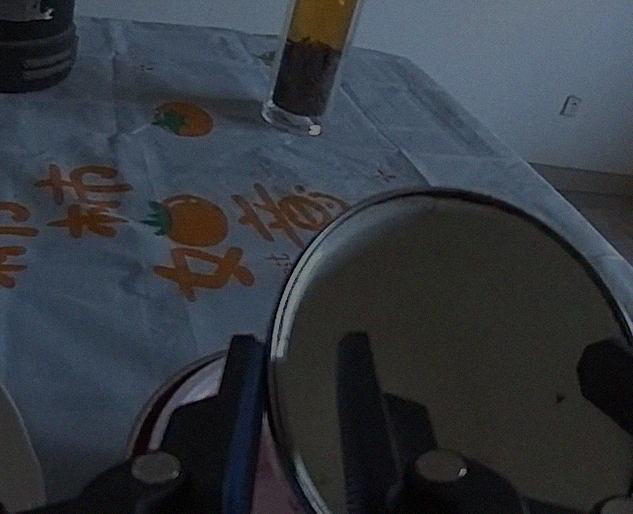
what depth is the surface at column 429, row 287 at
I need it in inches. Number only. 6
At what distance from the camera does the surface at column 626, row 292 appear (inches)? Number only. 18
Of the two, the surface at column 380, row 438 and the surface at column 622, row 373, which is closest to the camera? surface at column 380, row 438
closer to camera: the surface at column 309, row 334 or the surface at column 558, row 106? surface at column 309, row 334
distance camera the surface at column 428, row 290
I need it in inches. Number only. 6
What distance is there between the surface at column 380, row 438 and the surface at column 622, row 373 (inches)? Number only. 3
